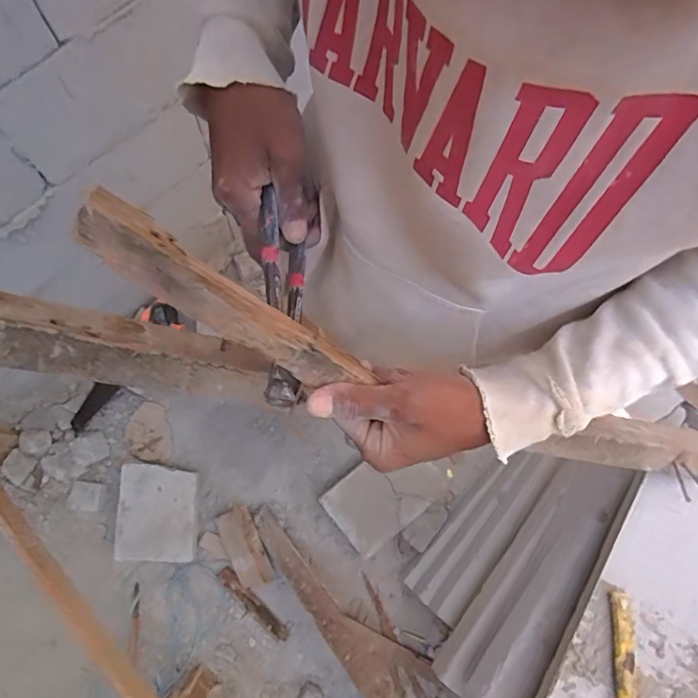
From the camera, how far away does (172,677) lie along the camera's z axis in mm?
1200

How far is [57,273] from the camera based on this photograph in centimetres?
100.6

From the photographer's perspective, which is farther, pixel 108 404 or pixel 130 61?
pixel 108 404

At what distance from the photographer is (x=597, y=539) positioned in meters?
0.868

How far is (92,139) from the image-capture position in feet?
2.630

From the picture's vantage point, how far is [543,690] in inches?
29.03

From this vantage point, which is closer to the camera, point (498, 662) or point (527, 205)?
point (527, 205)

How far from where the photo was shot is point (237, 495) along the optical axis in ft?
4.447

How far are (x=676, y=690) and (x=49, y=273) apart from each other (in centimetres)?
128.2

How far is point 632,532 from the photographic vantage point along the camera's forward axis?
776mm

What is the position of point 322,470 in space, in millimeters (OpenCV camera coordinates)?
(-83, 353, 1394)

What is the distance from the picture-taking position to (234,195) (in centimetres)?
35.2

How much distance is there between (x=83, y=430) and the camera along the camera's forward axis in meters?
1.303

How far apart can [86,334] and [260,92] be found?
0.806 ft

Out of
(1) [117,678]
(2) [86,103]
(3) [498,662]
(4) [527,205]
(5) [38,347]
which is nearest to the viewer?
(4) [527,205]

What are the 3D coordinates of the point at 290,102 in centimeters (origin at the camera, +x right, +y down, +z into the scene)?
(-4.2, -17.2, 34.7)

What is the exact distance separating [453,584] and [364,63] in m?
1.144

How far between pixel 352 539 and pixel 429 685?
42.6 centimetres

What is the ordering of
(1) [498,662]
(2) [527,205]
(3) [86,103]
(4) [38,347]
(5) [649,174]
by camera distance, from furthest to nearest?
(1) [498,662]
(3) [86,103]
(4) [38,347]
(2) [527,205]
(5) [649,174]

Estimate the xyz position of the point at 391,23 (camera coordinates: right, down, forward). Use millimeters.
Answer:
(20, -159, 246)

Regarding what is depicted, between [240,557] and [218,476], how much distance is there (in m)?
0.229

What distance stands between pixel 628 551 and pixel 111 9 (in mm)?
1109

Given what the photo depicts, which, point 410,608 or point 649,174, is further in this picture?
point 410,608
